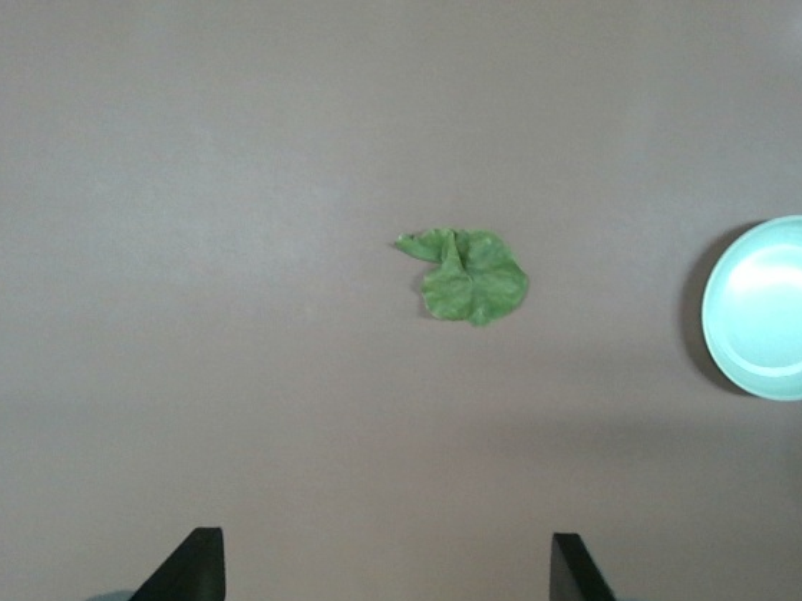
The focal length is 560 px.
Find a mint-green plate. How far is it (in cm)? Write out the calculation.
Pixel: (789, 300)
Endpoints: (789, 217), (789, 399)
Size in pixels = 399 - 217 = 182 px
True size ≈ 19.8 cm
Depth = focal length * true size / size in pixels = 560 * 19.8 / 182 = 60.9 cm
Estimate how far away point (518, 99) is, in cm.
58.9
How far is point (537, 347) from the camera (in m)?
0.626
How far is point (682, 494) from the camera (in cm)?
65.1
